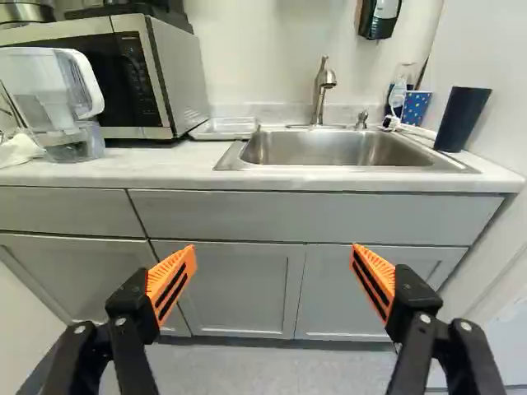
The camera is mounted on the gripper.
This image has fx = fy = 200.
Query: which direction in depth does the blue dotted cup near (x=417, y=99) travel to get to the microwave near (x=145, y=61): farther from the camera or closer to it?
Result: Closer.
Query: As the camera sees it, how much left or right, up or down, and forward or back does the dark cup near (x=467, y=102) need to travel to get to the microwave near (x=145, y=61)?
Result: Left: 832 millimeters, then up: 105 millimeters, then forward: 3 millimeters.
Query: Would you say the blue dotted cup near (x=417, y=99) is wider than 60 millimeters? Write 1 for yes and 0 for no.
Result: 1
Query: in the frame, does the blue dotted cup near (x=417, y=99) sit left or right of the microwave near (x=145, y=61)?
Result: Right.
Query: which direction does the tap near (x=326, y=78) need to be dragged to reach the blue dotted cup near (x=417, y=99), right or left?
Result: Right.
